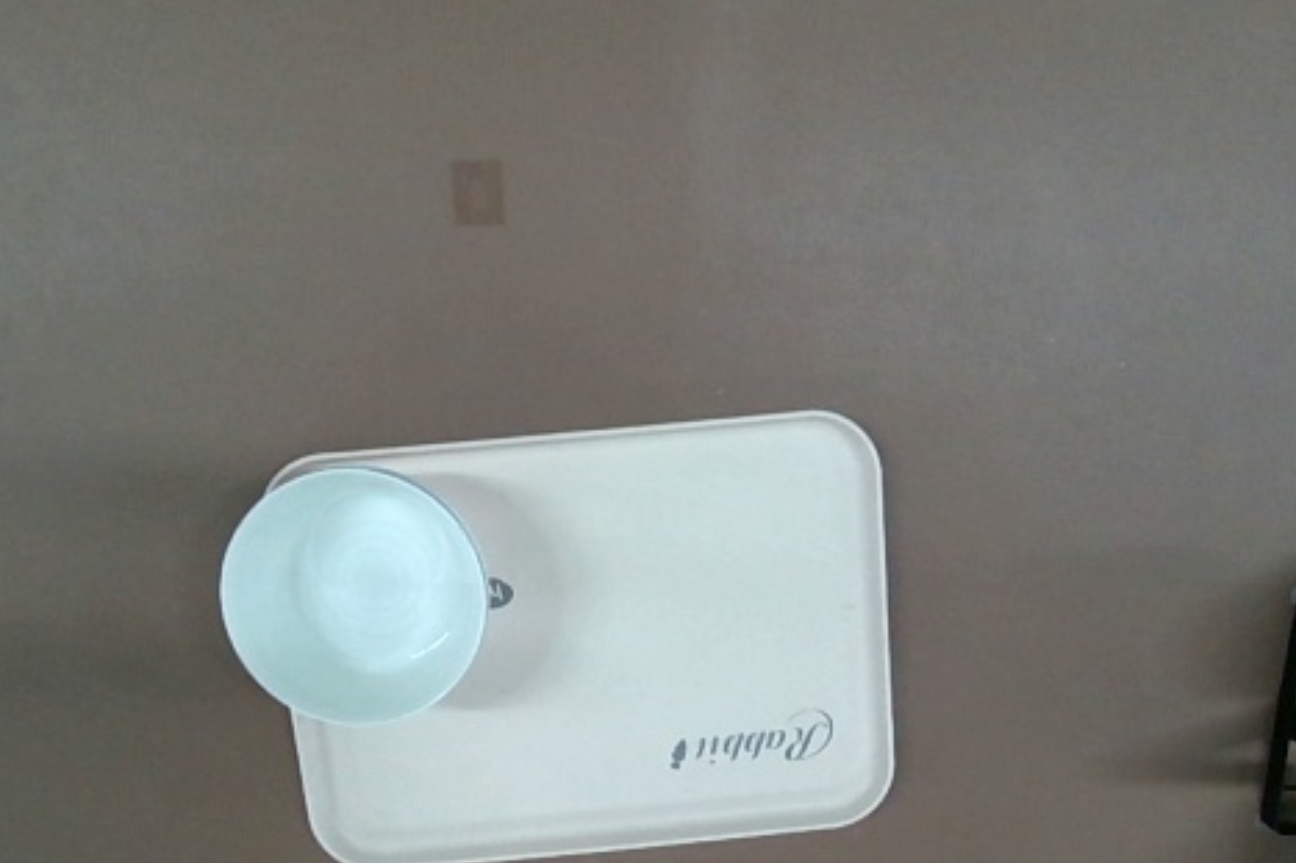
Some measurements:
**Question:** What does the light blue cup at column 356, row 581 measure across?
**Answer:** 11.8 centimetres

